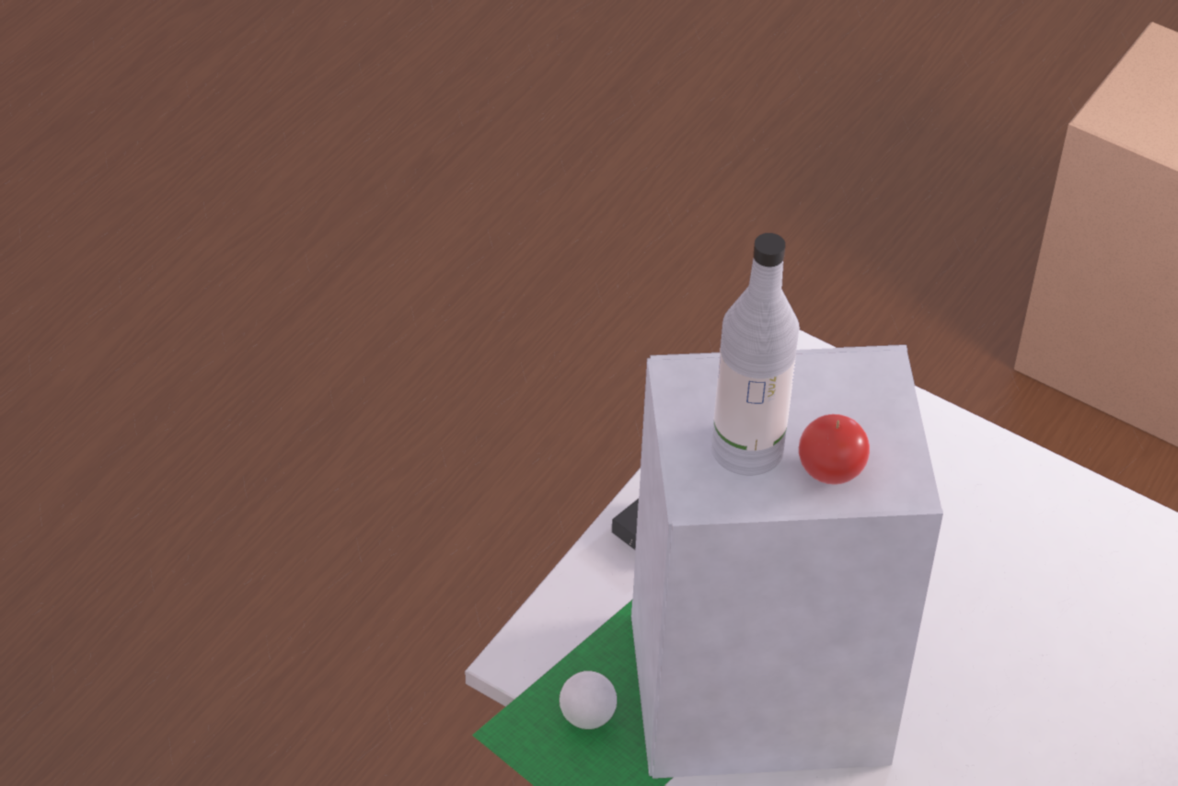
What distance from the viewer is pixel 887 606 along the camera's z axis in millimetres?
2696

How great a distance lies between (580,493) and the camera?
169.70 inches

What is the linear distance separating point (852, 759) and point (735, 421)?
55.7 centimetres

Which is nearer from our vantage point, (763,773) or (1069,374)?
(763,773)

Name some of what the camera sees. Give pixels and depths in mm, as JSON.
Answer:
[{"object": "bottle", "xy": [756, 368], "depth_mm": 2489}]

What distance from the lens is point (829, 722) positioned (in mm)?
2852

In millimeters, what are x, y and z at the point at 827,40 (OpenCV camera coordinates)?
(486, -719, 5125)

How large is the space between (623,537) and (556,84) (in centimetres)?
204.3

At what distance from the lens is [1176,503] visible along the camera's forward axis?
14.199 ft

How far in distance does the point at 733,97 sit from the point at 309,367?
3.557ft

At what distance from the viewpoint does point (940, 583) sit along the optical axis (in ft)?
10.20

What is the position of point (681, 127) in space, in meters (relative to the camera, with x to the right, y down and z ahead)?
(0.182, -0.521, 4.938)

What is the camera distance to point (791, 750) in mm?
2889

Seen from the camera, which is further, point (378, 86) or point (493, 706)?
point (378, 86)

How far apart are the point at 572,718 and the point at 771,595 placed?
0.37 m

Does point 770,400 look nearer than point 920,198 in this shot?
Yes

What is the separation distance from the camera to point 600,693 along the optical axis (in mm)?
2912

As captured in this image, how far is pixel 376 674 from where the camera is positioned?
13.284ft
